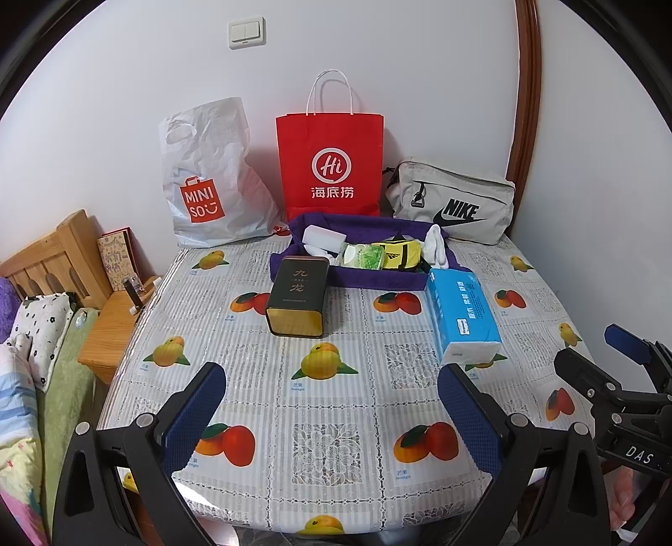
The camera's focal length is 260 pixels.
### Tell which is farther away: the grey Nike bag at [453, 201] or the green packet at [364, 256]. Tell me briefly.
The grey Nike bag, it's more distant.

### Determine the distance from the white Miniso bag at [210, 180] to the blue tissue pack at [462, 314]. Tell me briefly.
Around 50.1 cm, point to point.

### the dark tea tin at [298, 296] vs the yellow-black pouch at [401, 254], which is further away
Tell me briefly.
It would be the yellow-black pouch.

